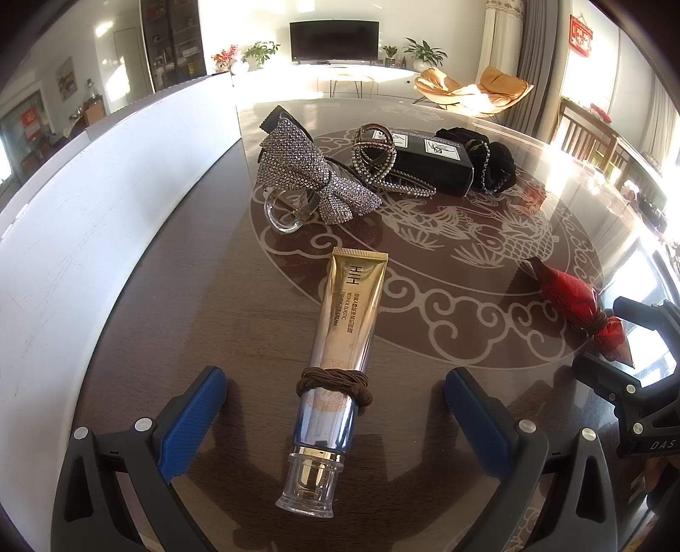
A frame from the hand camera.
gold tube pixel	<340, 339>
nearest to cam (the spot at pixel <451, 99>|the spot at pixel <110, 317>)	the spot at pixel <110, 317>
